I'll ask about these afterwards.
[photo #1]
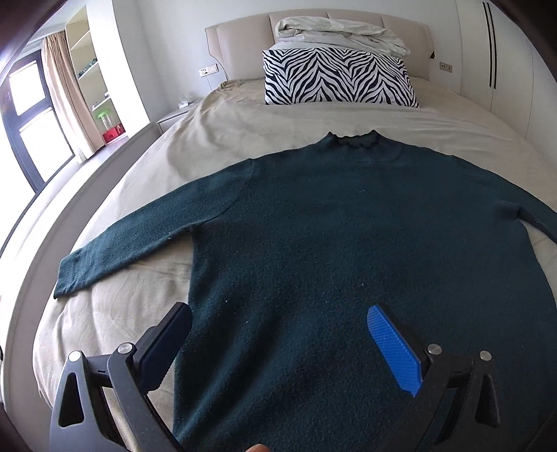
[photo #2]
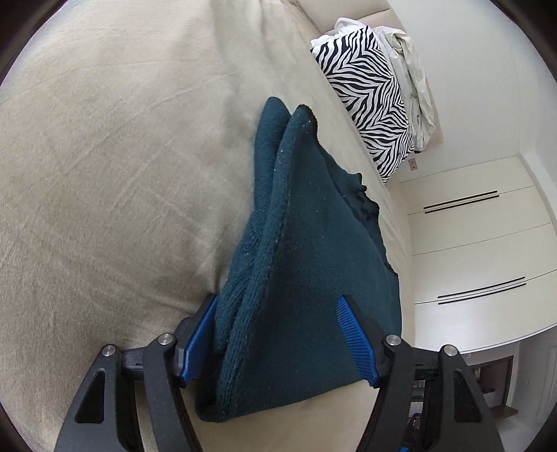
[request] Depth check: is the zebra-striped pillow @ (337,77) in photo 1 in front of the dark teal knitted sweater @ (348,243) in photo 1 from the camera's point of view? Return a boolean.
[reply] false
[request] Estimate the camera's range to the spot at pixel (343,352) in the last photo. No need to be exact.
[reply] ~0.20 meters
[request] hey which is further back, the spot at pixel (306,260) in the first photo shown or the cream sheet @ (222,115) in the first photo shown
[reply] the cream sheet @ (222,115) in the first photo shown
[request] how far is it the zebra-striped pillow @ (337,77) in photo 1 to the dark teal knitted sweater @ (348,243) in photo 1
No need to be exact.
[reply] ~0.72 meters
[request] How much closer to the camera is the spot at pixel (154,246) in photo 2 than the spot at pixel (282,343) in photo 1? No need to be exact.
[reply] 0.08 meters
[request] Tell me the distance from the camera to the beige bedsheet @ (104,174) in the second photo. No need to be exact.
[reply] ~0.07 meters
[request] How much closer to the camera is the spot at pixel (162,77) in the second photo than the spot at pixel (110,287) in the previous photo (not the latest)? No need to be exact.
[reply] 0.13 meters
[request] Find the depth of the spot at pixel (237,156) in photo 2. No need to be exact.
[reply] ~0.14 meters
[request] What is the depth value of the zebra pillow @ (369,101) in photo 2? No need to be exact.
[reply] ~0.56 meters
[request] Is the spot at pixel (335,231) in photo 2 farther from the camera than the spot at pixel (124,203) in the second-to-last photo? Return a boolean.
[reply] false
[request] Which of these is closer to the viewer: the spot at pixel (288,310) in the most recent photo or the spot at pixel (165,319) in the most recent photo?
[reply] the spot at pixel (165,319) in the most recent photo
